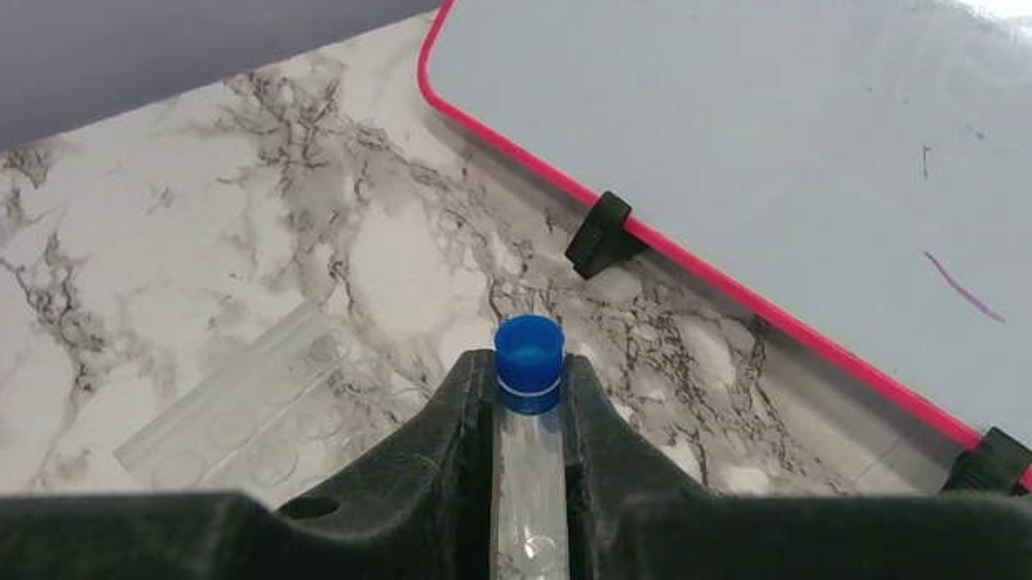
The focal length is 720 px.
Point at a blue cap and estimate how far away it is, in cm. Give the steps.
Pixel: (525, 336)
Opposite edges: (529, 314), (529, 414)
Apparent span = 414 - 314 = 100 px
Actual span ≈ 1.9 cm
Depth = focal length × actual span / apparent span = 720 × 1.9 / 100 = 13.7 cm
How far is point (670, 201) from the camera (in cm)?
27.4
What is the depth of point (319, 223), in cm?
32.5
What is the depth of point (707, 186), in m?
0.266
